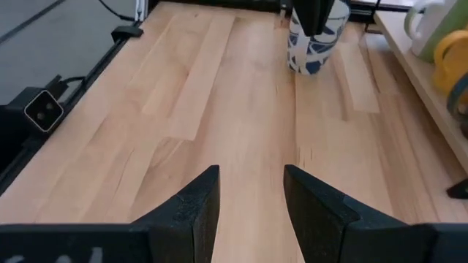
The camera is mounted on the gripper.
Input: Whether the mug located at (444, 19) is to the gripper's right. Answer in JSON.
Output: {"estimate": true}
Input: Which way is the handle located at (458, 35), left or right of the gripper jaws? Answer in JSON.
Output: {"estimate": "right"}
Input: how much further does the gripper need to advance to be level with the mug located at (444, 19)
(in centimeters) Answer in JSON.
Output: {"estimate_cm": 27.9}
Input: Distance from the jaw tips to the handle located at (458, 35) along the approach axis in centimeters? Answer in JSON.
Output: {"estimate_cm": 21.3}
Input: For the gripper to line up with the mug located at (444, 19), what vertical move in the gripper's frame is needed in centimeters? Answer in JSON. Count up as positive.
Output: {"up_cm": 9.0}
Input: Please tell me if, in the camera image, the end effector must shift up or down to be aimed at the handle located at (458, 35). Answer in JSON.
Output: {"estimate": "up"}
